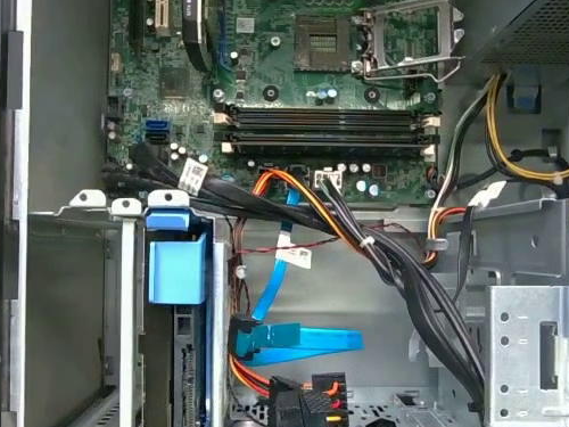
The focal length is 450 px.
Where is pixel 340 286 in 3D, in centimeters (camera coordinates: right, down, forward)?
(4.3, 5.6, 34.7)

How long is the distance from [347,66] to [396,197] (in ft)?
0.336

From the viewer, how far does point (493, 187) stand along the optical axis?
0.860ft

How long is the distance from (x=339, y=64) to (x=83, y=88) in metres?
0.178

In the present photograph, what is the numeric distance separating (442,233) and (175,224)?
8.15 inches

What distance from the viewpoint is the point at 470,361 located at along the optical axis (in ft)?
0.733

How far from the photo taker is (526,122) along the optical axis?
0.354 m

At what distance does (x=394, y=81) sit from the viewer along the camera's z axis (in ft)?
1.122

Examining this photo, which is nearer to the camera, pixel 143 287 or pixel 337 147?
pixel 143 287

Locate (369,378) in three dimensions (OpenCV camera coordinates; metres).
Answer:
(0.065, 0.127, 0.342)

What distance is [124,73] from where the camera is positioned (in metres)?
0.333

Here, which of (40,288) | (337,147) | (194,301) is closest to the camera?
(194,301)

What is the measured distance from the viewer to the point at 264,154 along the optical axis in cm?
32.3

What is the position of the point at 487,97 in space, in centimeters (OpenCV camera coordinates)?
(14.3, -8.2, 32.7)

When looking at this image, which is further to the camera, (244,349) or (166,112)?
(166,112)

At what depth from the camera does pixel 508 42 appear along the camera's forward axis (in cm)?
28.4

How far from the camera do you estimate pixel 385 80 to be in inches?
13.43

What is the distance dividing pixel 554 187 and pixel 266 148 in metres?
0.189

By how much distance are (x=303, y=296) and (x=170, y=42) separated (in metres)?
0.214

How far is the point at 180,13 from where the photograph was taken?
0.339 metres

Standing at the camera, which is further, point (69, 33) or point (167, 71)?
point (167, 71)

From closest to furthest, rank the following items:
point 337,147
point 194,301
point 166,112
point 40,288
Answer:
point 194,301 < point 40,288 < point 337,147 < point 166,112

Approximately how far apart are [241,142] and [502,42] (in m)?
0.174
